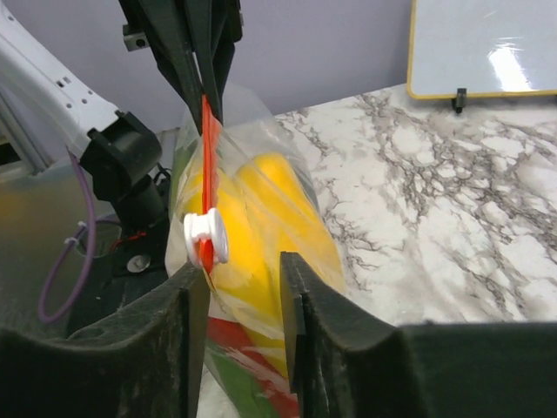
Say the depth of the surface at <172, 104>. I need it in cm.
72.8 centimetres.

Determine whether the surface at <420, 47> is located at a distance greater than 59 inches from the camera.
No.

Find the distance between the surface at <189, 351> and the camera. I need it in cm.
10.6 centimetres.

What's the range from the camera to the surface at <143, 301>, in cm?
9.2 centimetres.

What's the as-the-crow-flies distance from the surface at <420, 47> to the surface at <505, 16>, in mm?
124 millimetres.

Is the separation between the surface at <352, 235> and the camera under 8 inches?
No.

